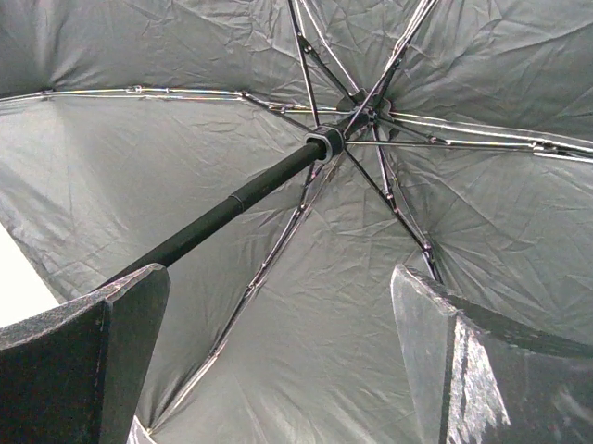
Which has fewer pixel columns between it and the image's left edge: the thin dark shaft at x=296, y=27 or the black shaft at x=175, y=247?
the black shaft
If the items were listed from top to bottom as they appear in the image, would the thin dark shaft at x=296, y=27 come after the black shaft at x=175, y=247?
no
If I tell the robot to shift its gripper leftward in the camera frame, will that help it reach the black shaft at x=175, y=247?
yes
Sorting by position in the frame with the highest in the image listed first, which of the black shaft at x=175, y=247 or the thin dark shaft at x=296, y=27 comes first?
the thin dark shaft
